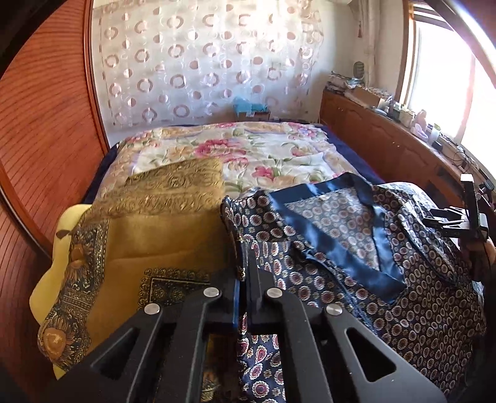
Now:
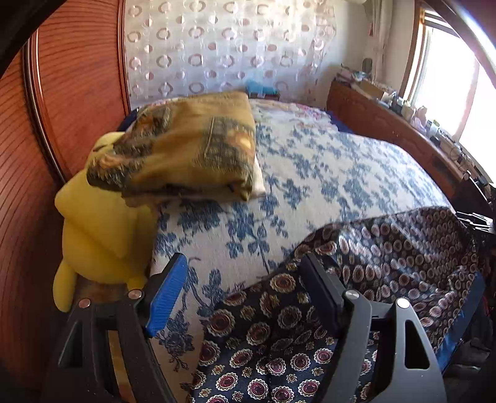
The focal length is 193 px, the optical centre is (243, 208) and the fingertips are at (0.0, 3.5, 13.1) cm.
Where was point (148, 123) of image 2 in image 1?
[80, 259]
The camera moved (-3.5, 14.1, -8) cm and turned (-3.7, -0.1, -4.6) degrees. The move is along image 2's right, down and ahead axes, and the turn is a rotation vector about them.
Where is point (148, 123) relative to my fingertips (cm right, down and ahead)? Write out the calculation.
In image 1: (80, 259)
Lens distortion: too large to triangulate
Depth by eye ≈ 21.5 cm
Right of the camera ≈ -12.7 cm
Down from the camera ≈ -11.4 cm
Offset = (right, down, depth) - fingertips = (-12.7, -11.4, 21.5) - (0.0, 3.5, 13.1) = (-12.7, -14.9, 8.4) cm
If I closed now, would that point be between the fingertips? no
